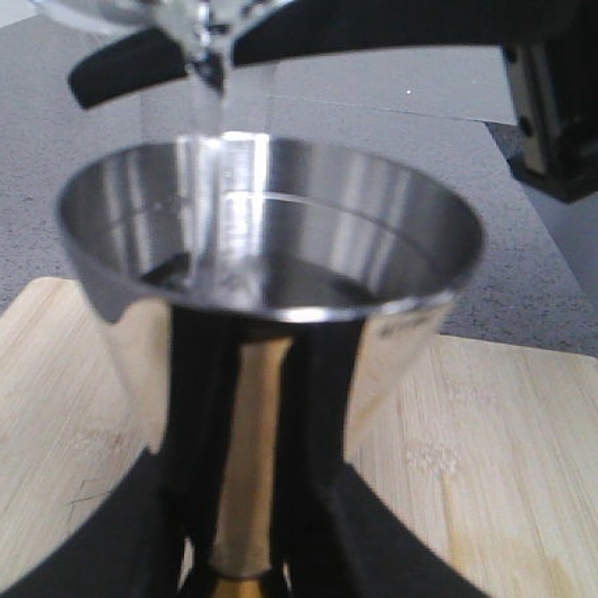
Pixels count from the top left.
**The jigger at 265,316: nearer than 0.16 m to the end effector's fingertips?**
yep

